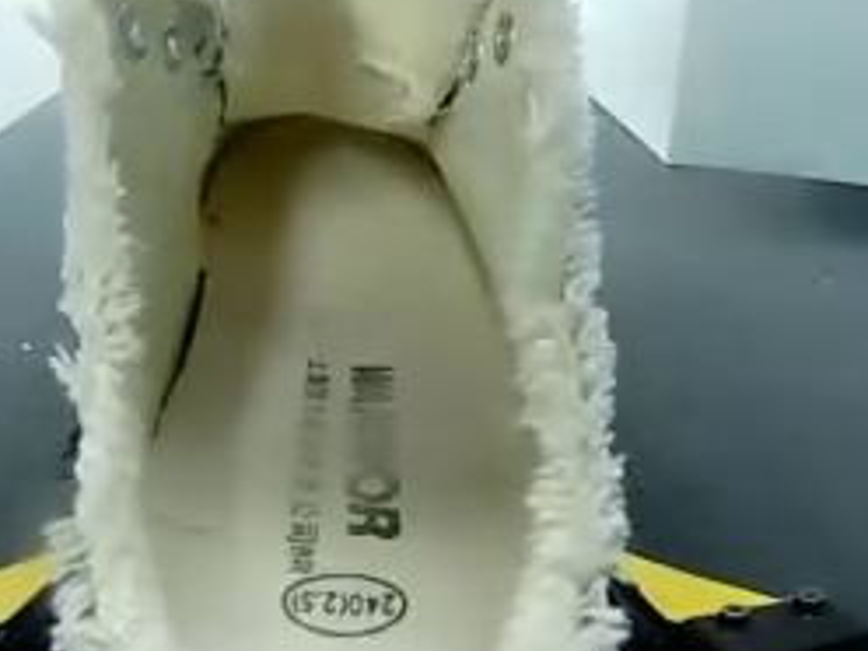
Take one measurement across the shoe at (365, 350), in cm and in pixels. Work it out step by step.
True size ≈ 7.1 cm
Edge pixels: (69, 355), (611, 347)
Size in pixels = √((611 − 69)² + (355 − 347)²) = 542 px
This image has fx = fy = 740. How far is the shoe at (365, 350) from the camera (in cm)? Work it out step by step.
Distance from the camera = focal length × true size / size in pixels = 740 × 7.1 / 542 = 9.7 cm
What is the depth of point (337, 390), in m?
0.134
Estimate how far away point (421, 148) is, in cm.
16.1
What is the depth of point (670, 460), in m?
0.156
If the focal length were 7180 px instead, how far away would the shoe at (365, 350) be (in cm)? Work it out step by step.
Distance from the camera = focal length × true size / size in pixels = 7180 × 7.1 / 542 = 94.1 cm
